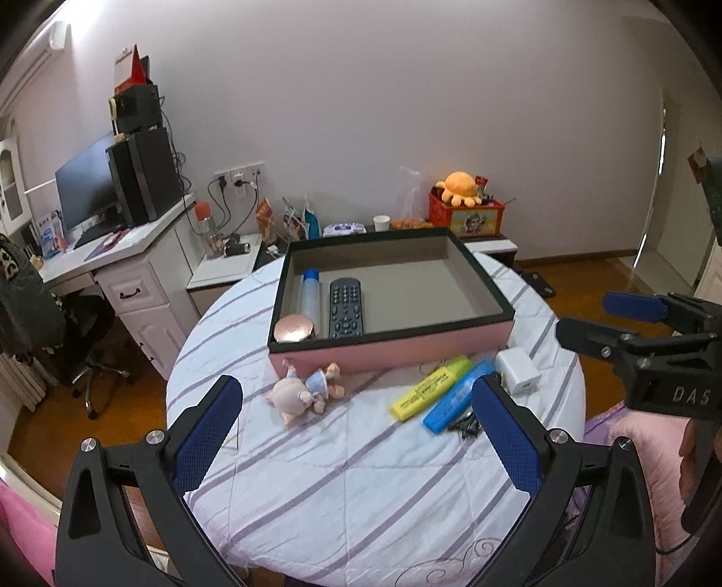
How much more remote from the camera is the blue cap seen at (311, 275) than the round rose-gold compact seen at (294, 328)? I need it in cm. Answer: 12.8
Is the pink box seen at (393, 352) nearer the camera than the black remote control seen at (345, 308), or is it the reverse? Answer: pink box
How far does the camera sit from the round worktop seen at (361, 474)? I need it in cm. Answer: 21.0
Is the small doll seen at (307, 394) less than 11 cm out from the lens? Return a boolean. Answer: False
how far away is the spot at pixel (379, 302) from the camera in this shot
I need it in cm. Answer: 39.6
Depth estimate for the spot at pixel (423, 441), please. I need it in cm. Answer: 23.2
